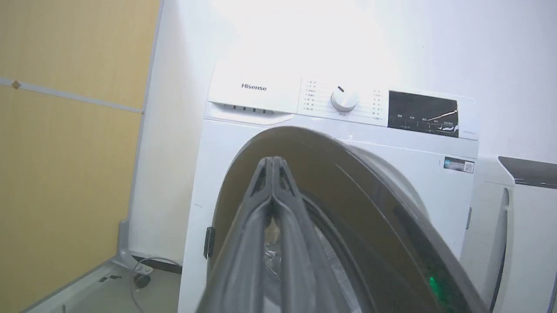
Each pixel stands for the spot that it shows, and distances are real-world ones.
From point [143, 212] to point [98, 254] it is 9 inches.
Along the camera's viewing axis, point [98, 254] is 35 inches out.
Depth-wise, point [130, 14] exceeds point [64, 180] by 5 inches.
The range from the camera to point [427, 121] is 18 inches.
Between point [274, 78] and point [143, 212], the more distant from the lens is point [143, 212].
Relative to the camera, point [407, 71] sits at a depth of 38 inches.
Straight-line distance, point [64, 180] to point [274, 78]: 32 inches.
